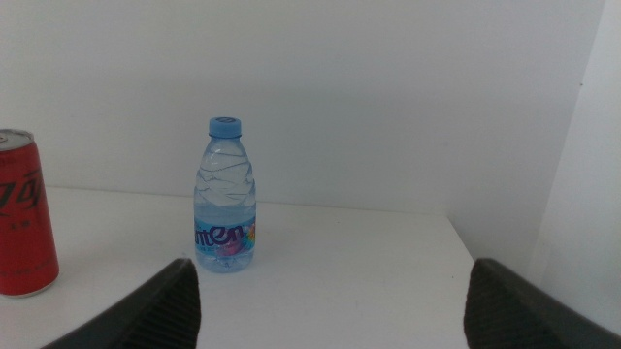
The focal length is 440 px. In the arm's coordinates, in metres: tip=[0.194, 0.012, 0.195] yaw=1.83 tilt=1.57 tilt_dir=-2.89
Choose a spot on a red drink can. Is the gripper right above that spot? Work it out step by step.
Red drink can: at (29, 261)
Going straight down, the gripper lands: below the image
Gap right in the image ≈ -0.247 m
Gap up in the image ≈ 0.252 m
Image right, in the arm's axes = (cos(yaw), sin(yaw)) = (cos(1.83), sin(1.83)) = (-0.256, 0.967)
Image up, in the arm's axes = (-sin(yaw), cos(yaw)) = (-0.967, -0.256)
Move = gap right * image right + gap up * image up = -0.247 * (-0.256, 0.967) + 0.252 * (-0.967, -0.256) = (-0.180, -0.303) m
Target = tip + move = (0.194, 0.012) + (-0.180, -0.303) = (0.014, -0.291) m
Distance to move = sqrt((-0.180)^2 + (-0.303)^2) = 0.352 m
Lined up (within 0.02 m)? 0.352 >= 0.02, so no
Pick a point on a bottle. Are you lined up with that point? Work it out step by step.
Bottle: at (225, 204)
Going straight down, the gripper lands: below the image
Gap right in the image ≈ -0.080 m
Gap up in the image ≈ 0.308 m
Image right, in the arm's axes = (cos(yaw), sin(yaw)) = (cos(1.83), sin(1.83)) = (-0.256, 0.967)
Image up, in the arm's axes = (-sin(yaw), cos(yaw)) = (-0.967, -0.256)
Move = gap right * image right + gap up * image up = -0.080 * (-0.256, 0.967) + 0.308 * (-0.967, -0.256) = (-0.277, -0.156) m
Target = tip + move = (0.194, 0.012) + (-0.277, -0.156) = (-0.083, -0.144) m
Distance to move = sqrt((-0.277)^2 + (-0.156)^2) = 0.318 m
Lined up (within 0.02 m)? 0.318 >= 0.02, so no
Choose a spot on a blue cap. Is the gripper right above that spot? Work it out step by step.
Blue cap: at (225, 126)
Going straight down, the gripper lands: below the image
Gap right in the image ≈ -0.085 m
Gap up in the image ≈ 0.322 m
Image right, in the arm's axes = (cos(yaw), sin(yaw)) = (cos(1.83), sin(1.83)) = (-0.256, 0.967)
Image up, in the arm's axes = (-sin(yaw), cos(yaw)) = (-0.967, -0.256)
Move = gap right * image right + gap up * image up = -0.085 * (-0.256, 0.967) + 0.322 * (-0.967, -0.256) = (-0.290, -0.165) m
Target = tip + move = (0.194, 0.012) + (-0.290, -0.165) = (-0.096, -0.153) m
Distance to move = sqrt((-0.290)^2 + (-0.165)^2) = 0.334 m
Lined up (within 0.02 m)? 0.334 >= 0.02, so no
